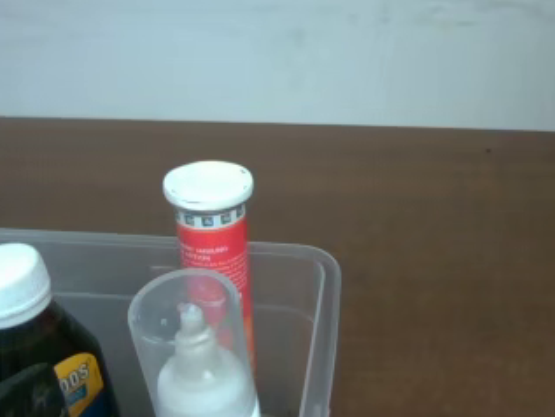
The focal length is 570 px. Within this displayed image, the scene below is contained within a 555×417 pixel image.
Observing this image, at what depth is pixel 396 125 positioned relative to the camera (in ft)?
2.001

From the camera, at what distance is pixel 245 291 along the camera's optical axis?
9.68 inches

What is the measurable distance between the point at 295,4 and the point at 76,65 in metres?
0.252

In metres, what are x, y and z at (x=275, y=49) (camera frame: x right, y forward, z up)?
(0.000, 0.589, 0.165)

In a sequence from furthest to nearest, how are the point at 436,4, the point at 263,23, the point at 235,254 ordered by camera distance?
the point at 263,23, the point at 436,4, the point at 235,254

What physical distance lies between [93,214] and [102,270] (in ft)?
0.698

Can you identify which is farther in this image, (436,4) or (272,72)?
(272,72)

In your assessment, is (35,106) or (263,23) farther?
(35,106)

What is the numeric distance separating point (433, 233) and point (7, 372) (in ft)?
0.998

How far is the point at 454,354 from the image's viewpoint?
12.85 inches

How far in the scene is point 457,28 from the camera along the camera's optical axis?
543 mm

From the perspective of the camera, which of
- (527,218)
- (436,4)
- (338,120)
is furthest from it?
(338,120)

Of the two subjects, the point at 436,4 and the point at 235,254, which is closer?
the point at 235,254

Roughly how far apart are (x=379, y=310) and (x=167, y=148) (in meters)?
0.314

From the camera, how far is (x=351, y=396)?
0.307m

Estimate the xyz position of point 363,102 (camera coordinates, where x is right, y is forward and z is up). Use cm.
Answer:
(9.3, 60.3, 11.4)

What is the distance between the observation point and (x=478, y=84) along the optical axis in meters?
0.569

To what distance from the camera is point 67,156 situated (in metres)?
0.580

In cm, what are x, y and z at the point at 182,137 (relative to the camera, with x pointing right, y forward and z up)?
(-9.8, 61.1, 7.5)

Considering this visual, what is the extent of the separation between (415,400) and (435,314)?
0.071 meters

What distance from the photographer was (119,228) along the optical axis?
1.518 feet

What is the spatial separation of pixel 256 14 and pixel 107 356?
382 mm

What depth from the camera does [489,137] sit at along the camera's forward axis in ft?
1.896
